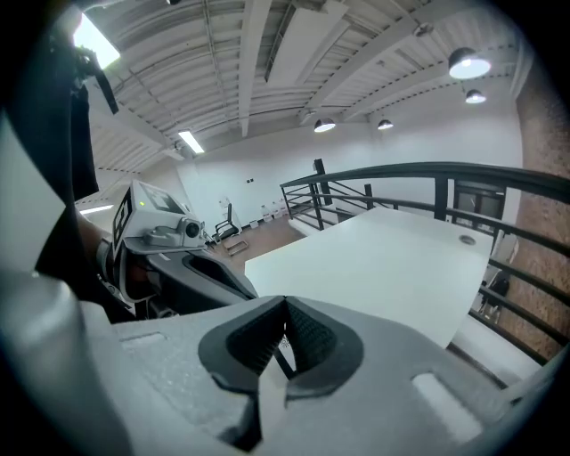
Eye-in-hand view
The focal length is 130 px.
the table @ column 392, row 259 range from camera: 0.33 m
pixel column 291, row 196 range from camera: 3.23 m
pixel column 265, row 227 range from camera: 3.54 m
pixel column 287, row 235 range from camera: 2.76 m
pixel column 354, row 130 range from camera: 3.73 m
